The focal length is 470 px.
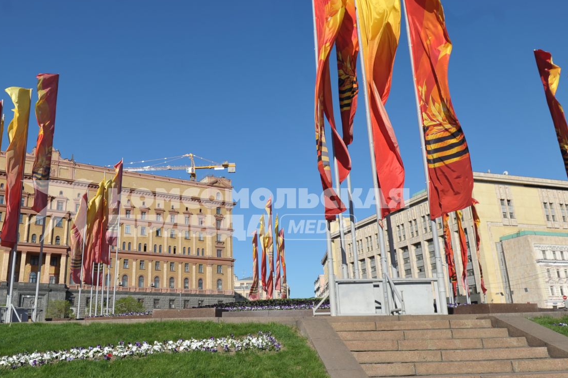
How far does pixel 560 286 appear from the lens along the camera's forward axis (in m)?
74.4

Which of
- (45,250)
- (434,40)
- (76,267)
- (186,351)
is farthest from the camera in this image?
(45,250)

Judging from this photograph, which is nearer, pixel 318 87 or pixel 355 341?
pixel 355 341

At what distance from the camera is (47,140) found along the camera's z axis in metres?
19.8

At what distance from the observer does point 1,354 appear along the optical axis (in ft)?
33.6

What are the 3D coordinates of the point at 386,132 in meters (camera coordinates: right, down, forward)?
(2.79, -1.56, 13.87)

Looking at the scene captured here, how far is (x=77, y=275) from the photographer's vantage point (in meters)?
30.5

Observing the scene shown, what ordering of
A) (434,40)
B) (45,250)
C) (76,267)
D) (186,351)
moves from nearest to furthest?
(186,351) → (434,40) → (76,267) → (45,250)

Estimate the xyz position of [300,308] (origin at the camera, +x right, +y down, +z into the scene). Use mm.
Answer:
(651, 5564, 21779)

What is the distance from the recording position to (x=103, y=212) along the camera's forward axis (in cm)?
2793

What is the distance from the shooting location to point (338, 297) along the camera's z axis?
42.3 ft

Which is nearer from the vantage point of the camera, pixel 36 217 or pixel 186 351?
pixel 186 351

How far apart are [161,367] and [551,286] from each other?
77532mm

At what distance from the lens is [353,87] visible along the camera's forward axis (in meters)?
15.3

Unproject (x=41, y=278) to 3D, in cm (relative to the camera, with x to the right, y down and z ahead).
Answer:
(-3962, 1459, 7084)

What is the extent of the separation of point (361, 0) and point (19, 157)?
48.4ft

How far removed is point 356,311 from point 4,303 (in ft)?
230

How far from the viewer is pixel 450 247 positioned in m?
38.7

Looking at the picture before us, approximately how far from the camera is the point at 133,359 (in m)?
9.33

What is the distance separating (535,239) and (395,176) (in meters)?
70.9

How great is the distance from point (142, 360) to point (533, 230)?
8042 centimetres

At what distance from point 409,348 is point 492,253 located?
78.0 meters

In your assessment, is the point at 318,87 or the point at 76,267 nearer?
the point at 318,87
